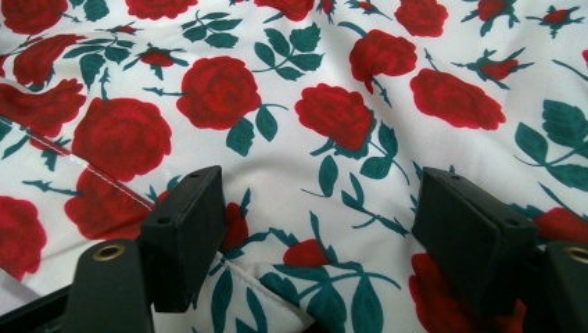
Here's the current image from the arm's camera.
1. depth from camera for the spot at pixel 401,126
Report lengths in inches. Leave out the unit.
5.0
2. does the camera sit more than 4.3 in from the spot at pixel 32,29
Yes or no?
Yes.
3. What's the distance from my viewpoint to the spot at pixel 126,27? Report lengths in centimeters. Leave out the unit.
16.9
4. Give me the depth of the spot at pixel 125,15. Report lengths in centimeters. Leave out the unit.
17.2
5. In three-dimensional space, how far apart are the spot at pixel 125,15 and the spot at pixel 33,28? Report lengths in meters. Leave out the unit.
0.050
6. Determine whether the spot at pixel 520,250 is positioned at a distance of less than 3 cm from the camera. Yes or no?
No.
